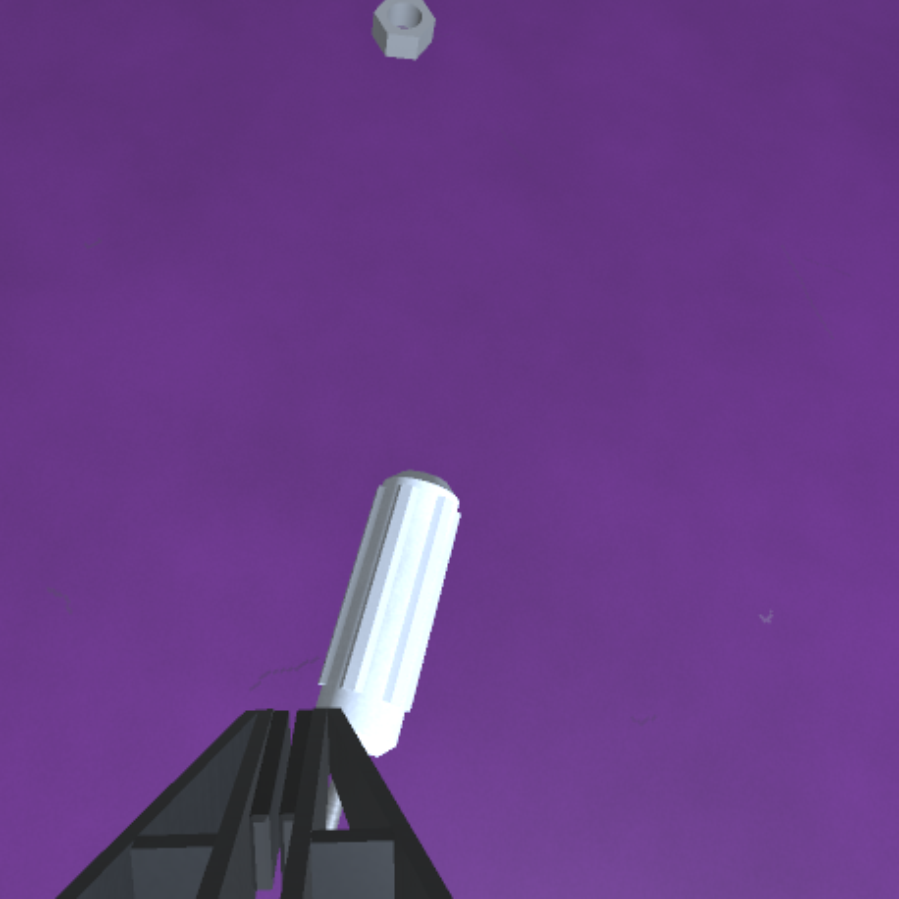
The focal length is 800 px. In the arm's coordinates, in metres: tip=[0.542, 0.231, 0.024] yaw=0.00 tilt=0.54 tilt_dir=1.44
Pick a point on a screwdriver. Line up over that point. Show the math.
Screwdriver: at (389, 611)
Where the gripper would land: (301, 741)
Offset right in the picture: about 0.018 m
Offset up in the picture: about 0.025 m
Picture right, in the arm's axes = (cos(yaw), sin(yaw)) = (cos(0.00), sin(0.00)) = (1.000, 0.000)
Picture up, in the arm's axes = (-sin(yaw), cos(yaw)) = (0.000, 1.000)
Move = offset right * picture right + offset up * picture up = 0.018 * (1.000, 0.000) + 0.025 * (0.000, 1.000) = (0.018, 0.025) m
Target = tip + move = (0.542, 0.231) + (0.018, 0.025) = (0.560, 0.256) m
Length of the move = sqrt(0.018^2 + 0.025^2) = 0.031 m
Lined up to begin with (within 0.02 m)? 0.031 >= 0.02, so no
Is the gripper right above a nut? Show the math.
Nut: at (405, 18)
Where the gripper would land: (301, 741)
Offset right in the picture: about 0.030 m
Offset up in the picture: about 0.206 m
Picture right, in the arm's axes = (cos(yaw), sin(yaw)) = (cos(0.00), sin(0.00)) = (1.000, 0.000)
Picture up, in the arm's axes = (-sin(yaw), cos(yaw)) = (0.000, 1.000)
Move = offset right * picture right + offset up * picture up = 0.030 * (1.000, 0.000) + 0.206 * (0.000, 1.000) = (0.030, 0.206) m
Target = tip + move = (0.542, 0.231) + (0.030, 0.206) = (0.572, 0.437) m
Length of the move = sqrt(0.030^2 + 0.206^2) = 0.208 m
Lined up (within 0.02 m)? 0.208 >= 0.02, so no
